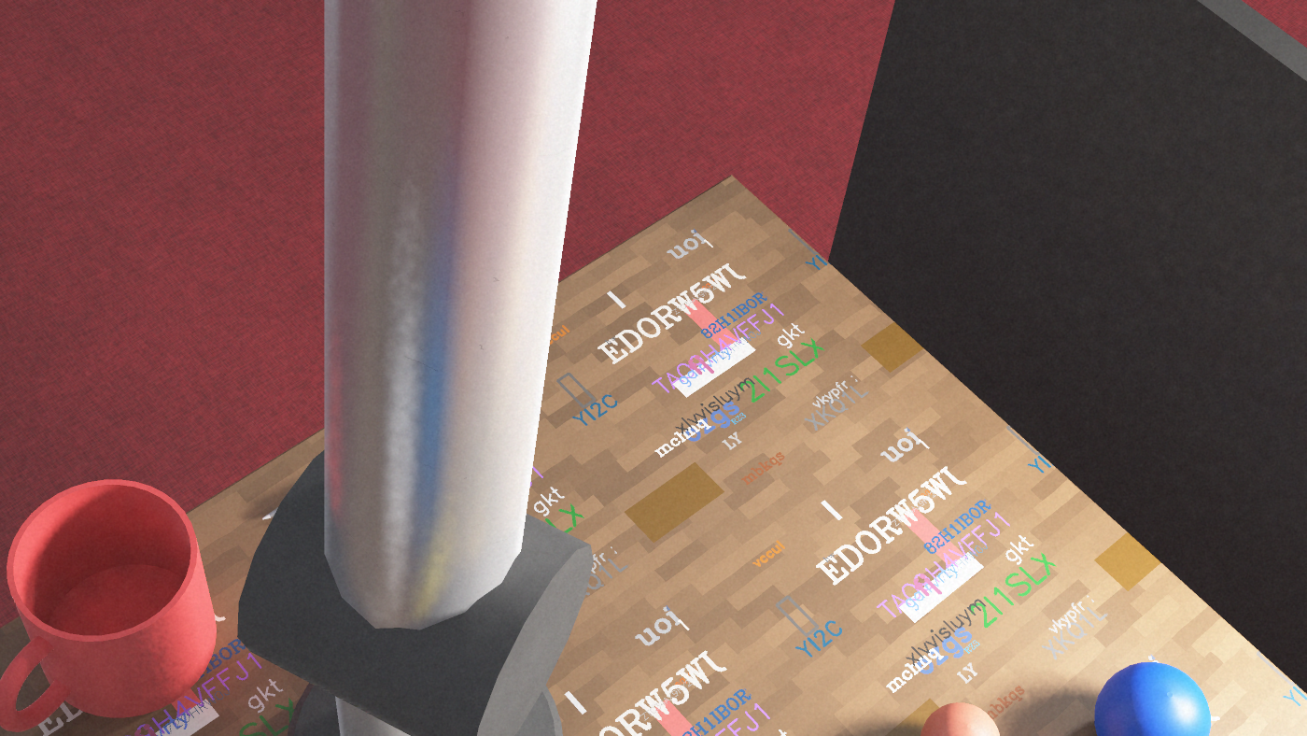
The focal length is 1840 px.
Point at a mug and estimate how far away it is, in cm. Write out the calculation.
Position in the image: (104, 587)
Endpoints: (82, 484), (114, 717)
Span in the image = sqrt((114 - 82)^2 + (717 - 484)^2) = 235 px
True span ≈ 11.6 cm
Distance = focal length * true span / span in the image = 1840 * 11.6 / 235 = 90.8 cm
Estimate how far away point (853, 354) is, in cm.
107.7
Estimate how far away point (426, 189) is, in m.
0.534
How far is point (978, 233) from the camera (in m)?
1.224
